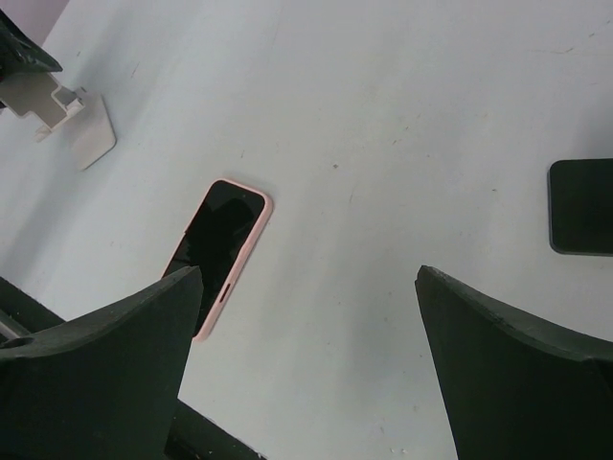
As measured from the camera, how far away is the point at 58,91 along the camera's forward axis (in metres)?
0.43

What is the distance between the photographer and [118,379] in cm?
8.7

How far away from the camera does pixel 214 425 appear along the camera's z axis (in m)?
0.32

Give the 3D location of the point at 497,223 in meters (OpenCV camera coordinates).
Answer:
(0.143, -0.007, 0.284)

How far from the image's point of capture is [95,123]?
49.6 centimetres

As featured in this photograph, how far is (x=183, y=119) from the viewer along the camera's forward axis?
1.445 feet

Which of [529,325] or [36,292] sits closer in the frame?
[529,325]

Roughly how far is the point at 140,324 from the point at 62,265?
416 mm

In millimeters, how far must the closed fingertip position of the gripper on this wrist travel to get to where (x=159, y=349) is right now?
61

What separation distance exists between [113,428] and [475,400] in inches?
3.53

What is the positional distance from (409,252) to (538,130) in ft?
0.46

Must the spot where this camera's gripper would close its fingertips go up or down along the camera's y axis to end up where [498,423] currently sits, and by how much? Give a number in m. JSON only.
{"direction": "down", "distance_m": 0.027}

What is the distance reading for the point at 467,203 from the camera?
29.7cm

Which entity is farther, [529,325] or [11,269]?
[11,269]

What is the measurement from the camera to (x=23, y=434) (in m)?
0.06

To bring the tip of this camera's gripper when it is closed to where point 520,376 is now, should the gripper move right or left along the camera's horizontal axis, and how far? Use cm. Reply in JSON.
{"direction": "right", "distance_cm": 4.4}

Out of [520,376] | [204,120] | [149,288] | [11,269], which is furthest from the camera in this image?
[11,269]

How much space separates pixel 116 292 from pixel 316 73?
31.3cm

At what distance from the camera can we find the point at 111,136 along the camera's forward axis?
0.47 metres

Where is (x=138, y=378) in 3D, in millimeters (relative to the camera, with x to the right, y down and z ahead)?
(-45, 38, 98)

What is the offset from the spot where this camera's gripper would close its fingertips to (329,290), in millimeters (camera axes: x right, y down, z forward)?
(17, 32, 164)

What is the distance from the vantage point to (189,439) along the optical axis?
1.046 ft

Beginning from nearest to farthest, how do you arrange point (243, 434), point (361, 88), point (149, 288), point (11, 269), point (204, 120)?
1. point (149, 288)
2. point (243, 434)
3. point (361, 88)
4. point (204, 120)
5. point (11, 269)

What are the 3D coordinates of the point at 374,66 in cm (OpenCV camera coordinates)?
(6.3, -16.4, 36.9)

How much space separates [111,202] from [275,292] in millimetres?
246

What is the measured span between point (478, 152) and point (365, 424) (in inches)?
9.07

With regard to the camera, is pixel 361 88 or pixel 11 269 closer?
pixel 361 88
